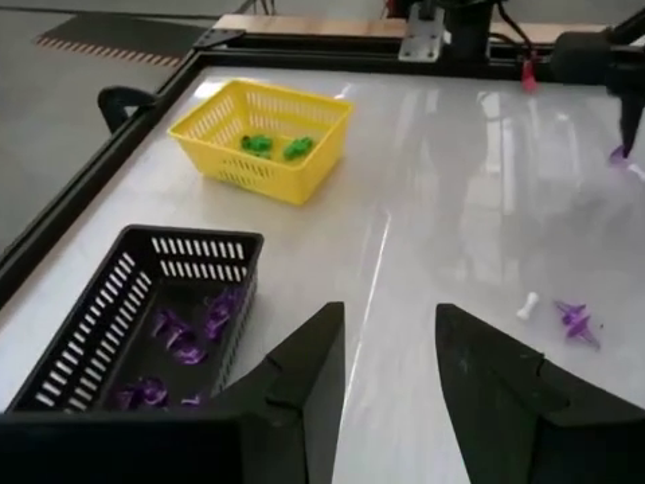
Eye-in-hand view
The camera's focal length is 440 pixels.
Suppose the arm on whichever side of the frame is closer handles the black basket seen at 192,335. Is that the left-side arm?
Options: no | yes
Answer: yes
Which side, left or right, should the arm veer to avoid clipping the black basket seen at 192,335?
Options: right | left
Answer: right
